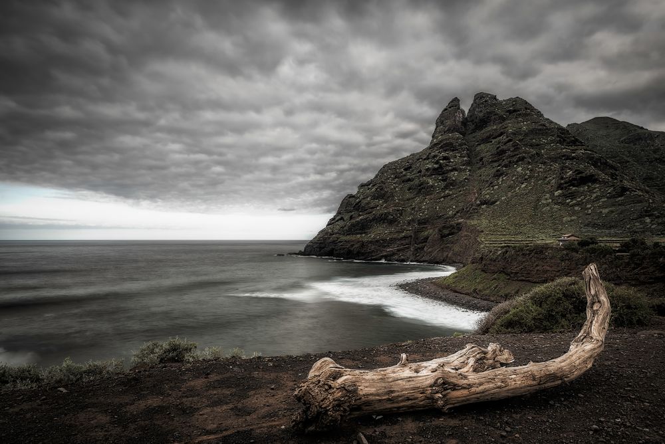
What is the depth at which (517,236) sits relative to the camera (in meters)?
49.9

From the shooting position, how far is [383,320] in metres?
23.8

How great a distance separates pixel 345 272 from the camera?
61438mm

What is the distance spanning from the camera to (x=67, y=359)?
29.2 ft

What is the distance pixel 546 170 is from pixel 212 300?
248 ft

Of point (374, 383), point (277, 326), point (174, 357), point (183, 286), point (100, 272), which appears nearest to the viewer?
point (374, 383)

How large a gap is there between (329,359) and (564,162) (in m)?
86.0

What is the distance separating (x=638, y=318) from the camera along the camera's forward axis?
442 inches

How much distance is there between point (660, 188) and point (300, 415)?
350 feet

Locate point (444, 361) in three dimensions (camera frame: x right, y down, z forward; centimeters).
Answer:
(220, 274, 606)

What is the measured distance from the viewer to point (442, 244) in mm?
71875

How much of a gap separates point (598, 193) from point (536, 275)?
153ft

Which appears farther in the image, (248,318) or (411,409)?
(248,318)

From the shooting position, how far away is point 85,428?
5.41 m

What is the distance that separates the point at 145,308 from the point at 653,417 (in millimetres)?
34303

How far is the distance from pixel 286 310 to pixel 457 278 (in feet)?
58.9

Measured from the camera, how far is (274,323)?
24.2 meters

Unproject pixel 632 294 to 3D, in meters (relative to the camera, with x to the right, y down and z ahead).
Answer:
(11.87, 2.89, 12.25)

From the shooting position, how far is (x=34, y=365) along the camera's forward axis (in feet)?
28.6

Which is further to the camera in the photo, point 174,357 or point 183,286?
point 183,286

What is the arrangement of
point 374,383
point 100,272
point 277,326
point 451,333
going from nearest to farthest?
point 374,383, point 451,333, point 277,326, point 100,272

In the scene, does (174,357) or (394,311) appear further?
(394,311)

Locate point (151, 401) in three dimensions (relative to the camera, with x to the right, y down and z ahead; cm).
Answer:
(-373, 372, 639)
